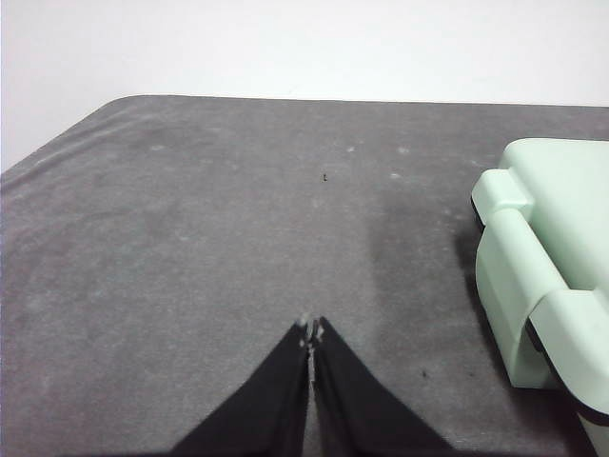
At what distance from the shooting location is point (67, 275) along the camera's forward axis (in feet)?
1.064

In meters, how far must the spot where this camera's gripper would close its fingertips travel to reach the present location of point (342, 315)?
0.169

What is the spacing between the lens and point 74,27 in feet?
2.145

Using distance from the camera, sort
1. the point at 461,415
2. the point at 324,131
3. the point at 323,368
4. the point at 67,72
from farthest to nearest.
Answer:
the point at 67,72 → the point at 324,131 → the point at 461,415 → the point at 323,368

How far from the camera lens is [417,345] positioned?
26.7 centimetres

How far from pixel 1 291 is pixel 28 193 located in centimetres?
15.9

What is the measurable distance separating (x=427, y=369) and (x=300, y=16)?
552 millimetres

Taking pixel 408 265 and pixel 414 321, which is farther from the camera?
pixel 408 265

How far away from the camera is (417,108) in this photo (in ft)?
2.140

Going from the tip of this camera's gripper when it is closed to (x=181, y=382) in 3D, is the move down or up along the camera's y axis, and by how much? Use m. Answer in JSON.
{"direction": "down", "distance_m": 0.057}

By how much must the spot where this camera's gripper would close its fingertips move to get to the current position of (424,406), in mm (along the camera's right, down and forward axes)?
(59, 65, 108)

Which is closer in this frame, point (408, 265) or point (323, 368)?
point (323, 368)

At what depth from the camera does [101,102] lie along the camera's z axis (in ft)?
2.336

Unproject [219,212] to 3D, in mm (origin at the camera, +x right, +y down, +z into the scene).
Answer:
(-86, -15, 400)

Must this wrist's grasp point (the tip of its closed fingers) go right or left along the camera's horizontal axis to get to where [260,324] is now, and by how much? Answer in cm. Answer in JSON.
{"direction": "left", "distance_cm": 3.5}

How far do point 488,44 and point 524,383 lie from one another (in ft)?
1.835

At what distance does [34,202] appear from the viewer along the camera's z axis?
0.418m

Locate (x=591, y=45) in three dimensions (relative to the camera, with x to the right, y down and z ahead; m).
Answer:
(0.410, -0.269, 0.633)

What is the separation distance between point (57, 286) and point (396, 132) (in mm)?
423

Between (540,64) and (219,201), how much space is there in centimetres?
53.9

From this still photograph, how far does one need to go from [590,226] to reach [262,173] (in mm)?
321

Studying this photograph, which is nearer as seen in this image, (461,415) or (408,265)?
(461,415)

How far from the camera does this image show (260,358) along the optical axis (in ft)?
0.851

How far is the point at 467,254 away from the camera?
34.4cm

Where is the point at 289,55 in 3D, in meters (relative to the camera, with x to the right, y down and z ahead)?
(-0.034, -0.265, 0.662)

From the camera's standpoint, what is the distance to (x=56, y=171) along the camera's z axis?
1.559 ft

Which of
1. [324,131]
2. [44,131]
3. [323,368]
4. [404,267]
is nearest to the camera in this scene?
[323,368]
